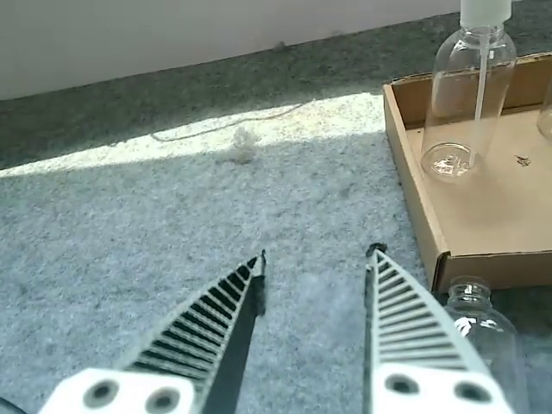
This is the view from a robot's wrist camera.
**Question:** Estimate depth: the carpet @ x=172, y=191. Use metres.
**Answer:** approximately 0.321m

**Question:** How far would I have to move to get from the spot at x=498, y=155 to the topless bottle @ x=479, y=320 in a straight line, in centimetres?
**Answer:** approximately 14.3cm

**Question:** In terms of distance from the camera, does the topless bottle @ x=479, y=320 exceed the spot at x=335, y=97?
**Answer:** no

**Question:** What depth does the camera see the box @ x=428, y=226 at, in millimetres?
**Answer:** approximately 204mm

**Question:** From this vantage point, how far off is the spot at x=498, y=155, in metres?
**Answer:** approximately 0.273m

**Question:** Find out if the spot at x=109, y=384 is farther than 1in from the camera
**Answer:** yes

